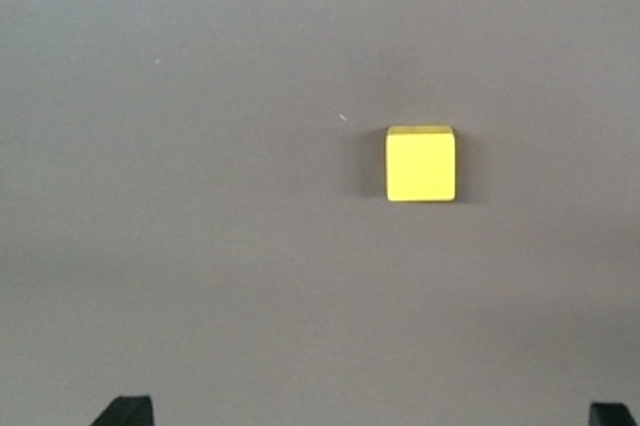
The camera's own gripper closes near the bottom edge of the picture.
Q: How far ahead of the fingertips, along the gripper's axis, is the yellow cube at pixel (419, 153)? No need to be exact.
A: Around 38 cm forward.
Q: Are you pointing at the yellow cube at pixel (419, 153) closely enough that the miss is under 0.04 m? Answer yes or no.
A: Yes
